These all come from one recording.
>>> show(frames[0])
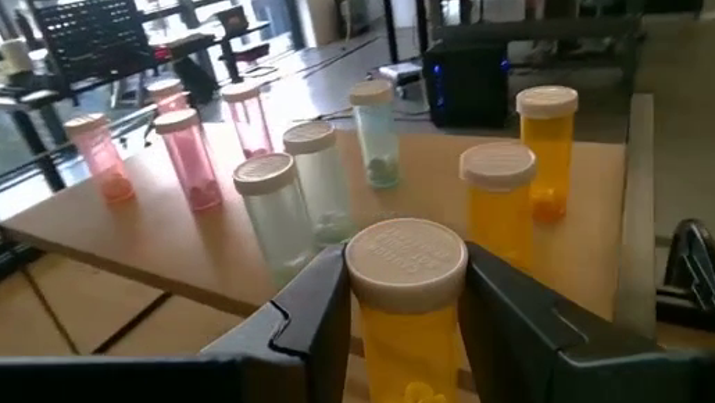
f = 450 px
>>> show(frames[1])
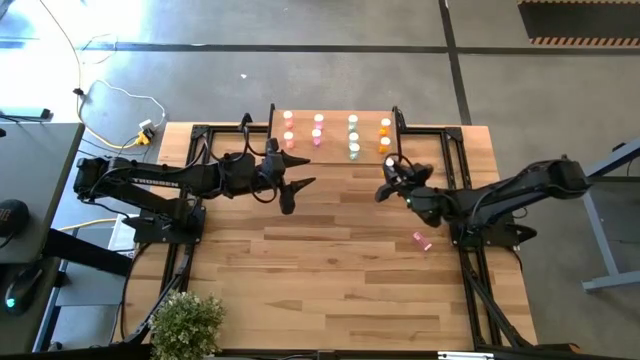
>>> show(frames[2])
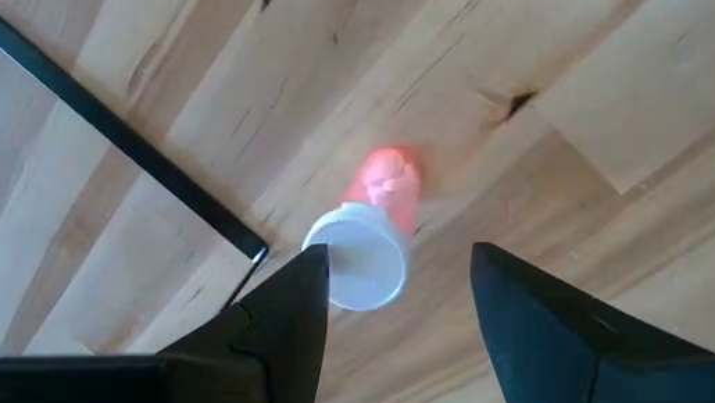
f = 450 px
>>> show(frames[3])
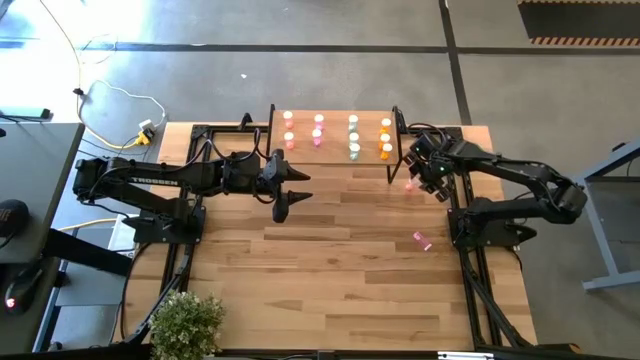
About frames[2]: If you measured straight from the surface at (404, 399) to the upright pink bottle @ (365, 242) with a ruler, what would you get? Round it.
Around 14 centimeters.
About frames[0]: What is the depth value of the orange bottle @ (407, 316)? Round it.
Around 9 centimeters.
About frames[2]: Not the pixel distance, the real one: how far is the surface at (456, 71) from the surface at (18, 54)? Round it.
Around 17 centimeters.
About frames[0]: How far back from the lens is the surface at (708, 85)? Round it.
Around 278 centimeters.
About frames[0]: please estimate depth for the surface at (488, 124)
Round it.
Around 277 centimeters.
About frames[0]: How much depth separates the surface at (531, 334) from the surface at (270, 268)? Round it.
Around 15 centimeters.
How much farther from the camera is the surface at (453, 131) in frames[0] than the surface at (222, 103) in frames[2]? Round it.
264 centimeters.
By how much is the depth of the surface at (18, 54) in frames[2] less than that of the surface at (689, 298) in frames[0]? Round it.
17 centimeters.
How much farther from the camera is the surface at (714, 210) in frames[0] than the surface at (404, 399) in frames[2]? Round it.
154 centimeters.
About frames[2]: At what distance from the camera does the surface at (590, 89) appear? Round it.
Around 14 centimeters.
